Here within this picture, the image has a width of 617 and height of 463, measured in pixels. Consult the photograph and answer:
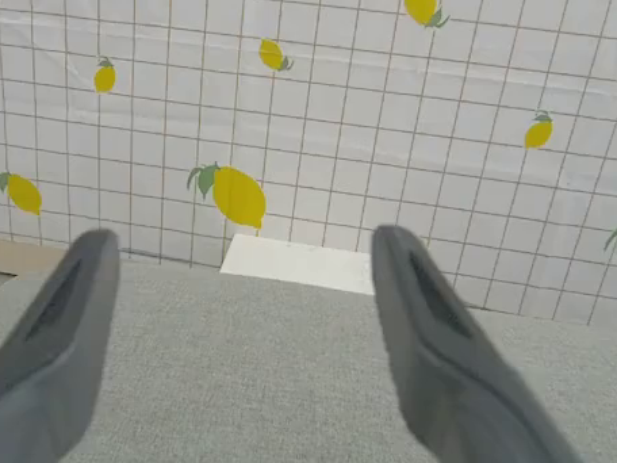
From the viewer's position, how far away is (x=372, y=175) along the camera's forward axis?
3.068 ft

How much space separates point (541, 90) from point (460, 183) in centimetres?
15.5

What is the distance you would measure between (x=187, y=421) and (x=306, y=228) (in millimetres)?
653

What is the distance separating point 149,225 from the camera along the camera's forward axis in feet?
3.248

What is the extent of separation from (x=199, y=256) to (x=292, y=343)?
616 millimetres

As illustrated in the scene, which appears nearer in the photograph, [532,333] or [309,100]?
[532,333]

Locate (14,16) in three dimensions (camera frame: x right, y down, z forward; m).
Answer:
(-0.404, -0.297, 0.858)

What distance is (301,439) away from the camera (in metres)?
0.330

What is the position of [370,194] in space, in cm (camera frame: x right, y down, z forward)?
(8.2, -5.4, 94.6)

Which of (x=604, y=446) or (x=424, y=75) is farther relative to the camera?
(x=424, y=75)

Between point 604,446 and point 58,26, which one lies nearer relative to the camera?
point 604,446

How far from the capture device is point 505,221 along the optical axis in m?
0.951

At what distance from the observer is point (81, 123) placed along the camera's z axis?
36.39 inches

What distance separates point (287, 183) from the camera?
0.946 metres

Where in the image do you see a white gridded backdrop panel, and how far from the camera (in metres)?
[328,90], 0.887 metres

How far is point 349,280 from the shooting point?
2.986ft

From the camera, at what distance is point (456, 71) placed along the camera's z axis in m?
0.868

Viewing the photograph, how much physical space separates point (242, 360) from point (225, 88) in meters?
0.578
